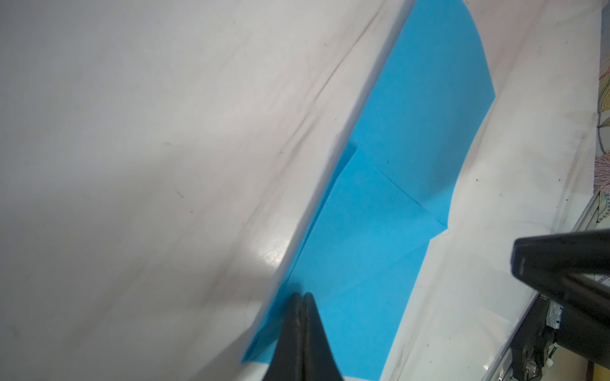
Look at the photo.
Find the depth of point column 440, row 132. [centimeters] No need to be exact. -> About 14cm
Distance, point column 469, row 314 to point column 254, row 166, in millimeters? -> About 224mm
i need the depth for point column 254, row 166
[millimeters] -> About 82mm
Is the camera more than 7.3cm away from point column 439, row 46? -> Yep
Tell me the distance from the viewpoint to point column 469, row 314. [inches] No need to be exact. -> About 7in
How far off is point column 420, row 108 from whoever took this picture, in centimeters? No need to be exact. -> About 13cm
